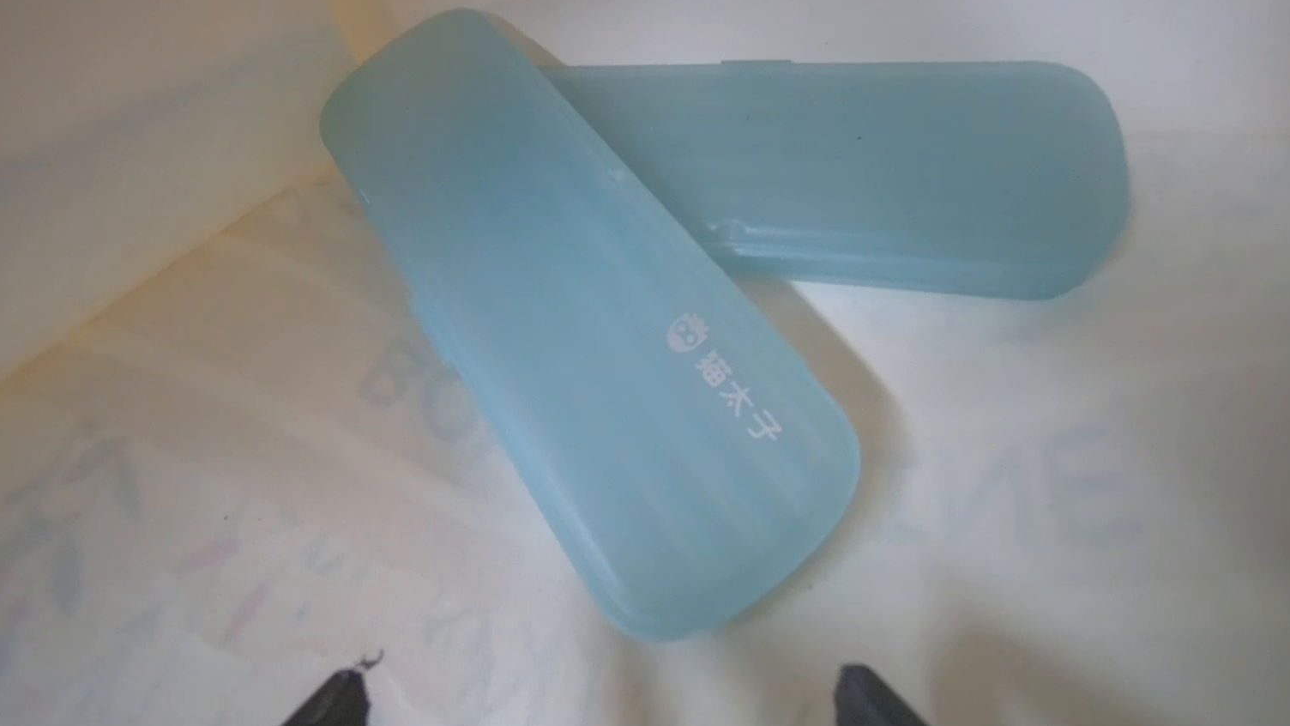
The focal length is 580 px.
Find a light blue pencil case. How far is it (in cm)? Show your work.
Pixel: (669, 426)
Endpoints: (471, 390), (694, 241)
Apparent span = sqrt((694 - 471)**2 + (390 - 241)**2) = 268 px
Actual span ~ 7.2 cm
Depth = focal length * actual span / apparent span = 580 * 7.2 / 268 = 15.6 cm
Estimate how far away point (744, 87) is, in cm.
20.1
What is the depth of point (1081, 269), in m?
0.174
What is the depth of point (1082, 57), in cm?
20.1
